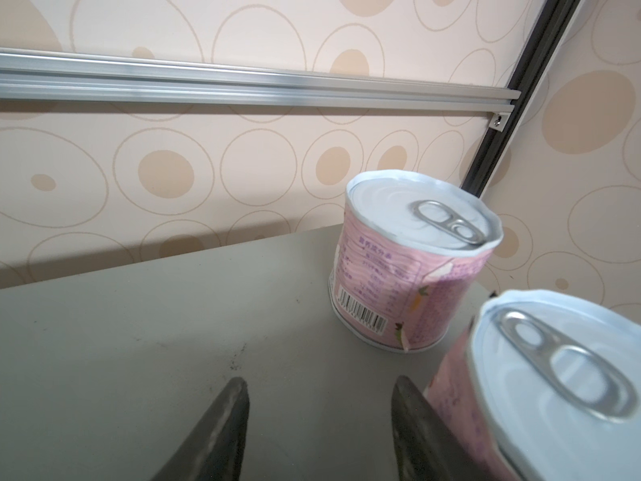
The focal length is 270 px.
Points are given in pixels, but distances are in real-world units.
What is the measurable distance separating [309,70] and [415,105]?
152 millimetres

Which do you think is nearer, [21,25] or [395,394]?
[395,394]

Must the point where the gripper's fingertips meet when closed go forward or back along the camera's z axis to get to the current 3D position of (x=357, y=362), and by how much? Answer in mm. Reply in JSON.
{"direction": "forward", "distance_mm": 38}

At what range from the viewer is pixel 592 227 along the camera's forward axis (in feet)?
1.333

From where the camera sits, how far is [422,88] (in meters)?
0.361

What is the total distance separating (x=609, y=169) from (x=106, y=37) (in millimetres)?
615

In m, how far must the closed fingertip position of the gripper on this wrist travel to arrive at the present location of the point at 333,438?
0.026

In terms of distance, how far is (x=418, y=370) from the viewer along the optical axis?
0.437 feet

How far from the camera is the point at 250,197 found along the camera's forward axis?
37.8cm

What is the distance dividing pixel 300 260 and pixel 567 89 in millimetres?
502

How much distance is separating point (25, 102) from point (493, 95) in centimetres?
56.5

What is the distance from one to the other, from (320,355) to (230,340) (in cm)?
4.5

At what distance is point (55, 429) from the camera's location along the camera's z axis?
97mm

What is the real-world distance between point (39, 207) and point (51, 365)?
262 mm

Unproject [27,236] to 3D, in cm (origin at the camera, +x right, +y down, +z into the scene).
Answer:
(-32.0, -0.4, 29.1)

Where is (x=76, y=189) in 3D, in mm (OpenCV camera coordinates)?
(-262, -51, 286)

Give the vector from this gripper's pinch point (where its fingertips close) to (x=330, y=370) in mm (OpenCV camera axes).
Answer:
(6, 7, 33)

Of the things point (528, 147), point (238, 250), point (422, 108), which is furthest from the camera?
point (528, 147)

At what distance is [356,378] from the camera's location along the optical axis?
0.126 metres

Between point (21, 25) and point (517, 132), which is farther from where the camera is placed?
point (517, 132)

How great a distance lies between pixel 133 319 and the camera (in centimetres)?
13.4

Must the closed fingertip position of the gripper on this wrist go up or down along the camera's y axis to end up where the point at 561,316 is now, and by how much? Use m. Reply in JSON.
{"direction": "up", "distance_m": 0.027}

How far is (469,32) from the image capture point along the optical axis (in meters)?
0.374

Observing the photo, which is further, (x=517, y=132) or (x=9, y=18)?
(x=517, y=132)

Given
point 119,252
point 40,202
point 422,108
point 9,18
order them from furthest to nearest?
1. point 422,108
2. point 119,252
3. point 40,202
4. point 9,18

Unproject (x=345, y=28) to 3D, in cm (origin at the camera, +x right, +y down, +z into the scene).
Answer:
(2.8, -22.6, 30.6)

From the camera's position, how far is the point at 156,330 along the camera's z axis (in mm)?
131
